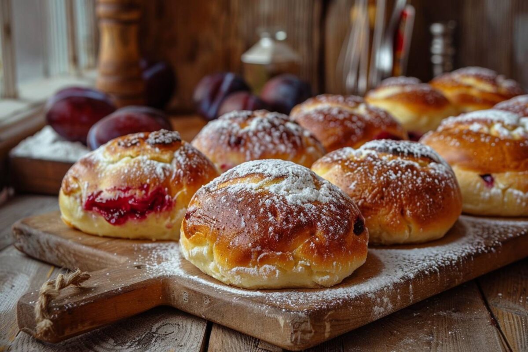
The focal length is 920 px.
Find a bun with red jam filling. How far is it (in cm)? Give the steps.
Location: (134, 187)
Opposite edges: (60, 209), (212, 164)
Size in the image = √((212 − 60)² + (209 − 164)²) = 159 px
True size ≈ 9.8 cm
Distance from the camera = focal length × true size / size in the image = 920 × 9.8 / 159 = 56.7 cm
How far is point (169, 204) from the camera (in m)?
0.57
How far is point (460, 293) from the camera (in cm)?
54.0
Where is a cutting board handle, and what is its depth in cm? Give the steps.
Location: (94, 302)
Opposite edges: (18, 325), (162, 282)
Size in the image = √((162 − 18)² + (325 − 282)²) = 150 px
True size ≈ 7.8 cm
Distance from the camera = focal length × true size / size in the image = 920 × 7.8 / 150 = 47.8 cm
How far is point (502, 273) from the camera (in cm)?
57.5
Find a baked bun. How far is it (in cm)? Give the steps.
Location: (273, 229)
Opposite edges: (183, 221), (367, 235)
Size in the image = √((367 − 183)² + (235 − 221)²) = 185 px
True size ≈ 10.0 cm
Distance from the camera = focal length × true size / size in the image = 920 × 10.0 / 185 = 49.7 cm
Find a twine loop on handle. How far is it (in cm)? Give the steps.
Location: (51, 295)
Opposite edges: (34, 336), (76, 269)
Size in the image = √((76 − 34)² + (336 − 269)²) = 79 px
True size ≈ 4.0 cm
Distance from the camera = focal length × true size / size in the image = 920 × 4.0 / 79 = 46.6 cm
